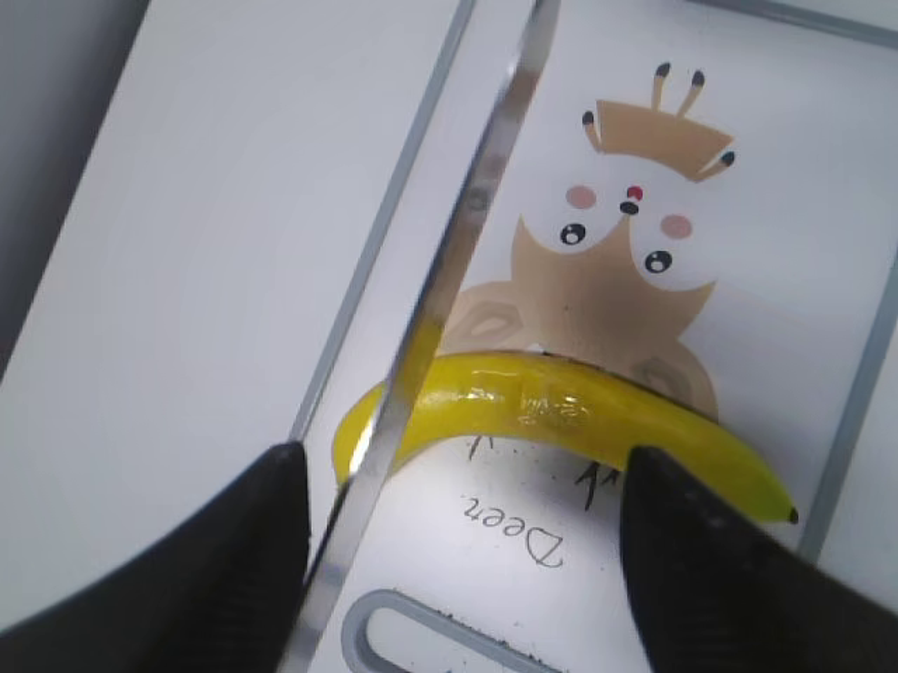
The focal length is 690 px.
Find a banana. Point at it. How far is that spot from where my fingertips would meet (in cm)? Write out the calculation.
Where the fingertips would meet: at (465, 516), depth ≈ 12.0 cm
Banana: at (560, 414), depth ≈ 27.3 cm
Forward = object depth - fingertip depth = 27.3 - 12.0 = 15.3 cm
Right of the fingertips ≈ 4.1 cm
Down from the fingertips ≈ 0.5 cm
Straight-line distance = sqrt(forward^2 + right^2 + down^2) = sqrt(15.3^2 + 4.1^2 + 0.5^2) = 15.8 cm
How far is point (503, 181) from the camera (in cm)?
32.6
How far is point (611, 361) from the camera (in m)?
0.303
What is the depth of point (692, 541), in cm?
8.9
